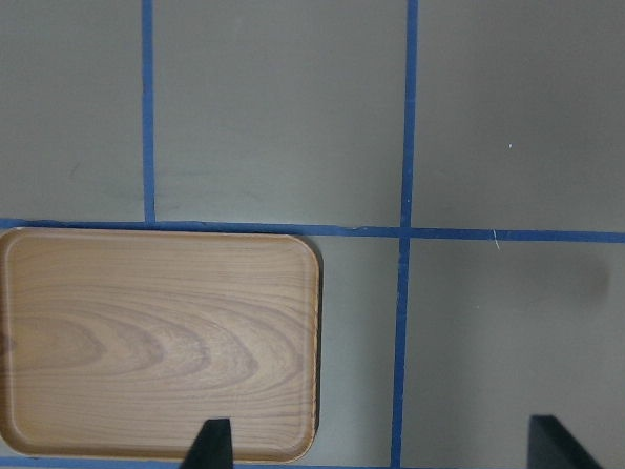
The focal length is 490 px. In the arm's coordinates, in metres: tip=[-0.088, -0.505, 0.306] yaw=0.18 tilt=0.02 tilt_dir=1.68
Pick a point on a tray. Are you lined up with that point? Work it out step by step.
Tray: pixel (141, 335)
Going straight down, the gripper lands at: (351, 286)
Error right in the picture ≈ -0.204 m
Error up in the picture ≈ -0.046 m
Picture right, in the arm's axes = (cos(yaw), sin(yaw)) = (cos(0.18), sin(0.18)) = (0.984, 0.179)
Picture up, in the arm's axes = (-sin(yaw), cos(yaw)) = (-0.179, 0.984)
Move = error right × picture right + error up × picture up = -0.204 × (0.984, 0.179) + (-0.046) × (-0.179, 0.984) = (-0.193, -0.082) m
Target = tip + move = (-0.088, -0.505) + (-0.193, -0.082) = (-0.281, -0.587) m
Length of the move = √((-0.193)² + (-0.082)²) = 0.210 m
Lined up (within 0.02 m)? 0.210 ≥ 0.02, so no
